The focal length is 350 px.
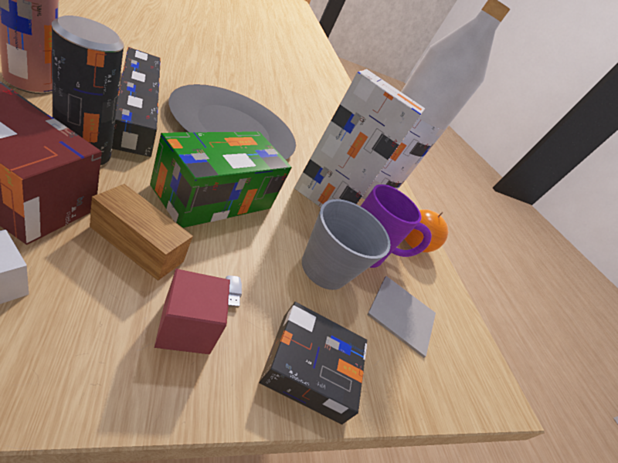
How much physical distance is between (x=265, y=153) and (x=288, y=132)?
211 mm

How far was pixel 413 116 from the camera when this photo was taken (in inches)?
16.09

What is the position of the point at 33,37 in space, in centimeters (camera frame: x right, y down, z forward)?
(-29.1, -20.5, 37.3)

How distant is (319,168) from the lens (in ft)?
1.604

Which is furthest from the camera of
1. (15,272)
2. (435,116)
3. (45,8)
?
(435,116)

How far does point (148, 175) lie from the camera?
406 millimetres

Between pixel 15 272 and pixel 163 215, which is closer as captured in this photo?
pixel 15 272

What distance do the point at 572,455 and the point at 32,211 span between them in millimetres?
1716

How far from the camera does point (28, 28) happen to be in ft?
1.199

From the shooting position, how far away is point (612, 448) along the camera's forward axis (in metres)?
1.375

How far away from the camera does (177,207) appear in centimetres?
36.4

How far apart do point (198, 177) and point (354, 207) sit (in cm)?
18.0

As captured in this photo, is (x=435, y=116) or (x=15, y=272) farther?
(x=435, y=116)

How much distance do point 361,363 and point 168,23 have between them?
780mm

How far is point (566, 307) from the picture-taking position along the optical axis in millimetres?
2052

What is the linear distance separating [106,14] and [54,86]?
1.462ft

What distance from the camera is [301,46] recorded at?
3.560 feet

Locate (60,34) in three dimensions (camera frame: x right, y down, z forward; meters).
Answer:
(-0.200, -0.159, 0.283)

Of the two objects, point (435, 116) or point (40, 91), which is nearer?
point (40, 91)

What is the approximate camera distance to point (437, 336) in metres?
0.436

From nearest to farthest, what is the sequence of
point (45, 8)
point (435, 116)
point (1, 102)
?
point (1, 102)
point (45, 8)
point (435, 116)

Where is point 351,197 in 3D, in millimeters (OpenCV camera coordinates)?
(59, -47, 489)

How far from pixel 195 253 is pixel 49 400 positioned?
166 millimetres
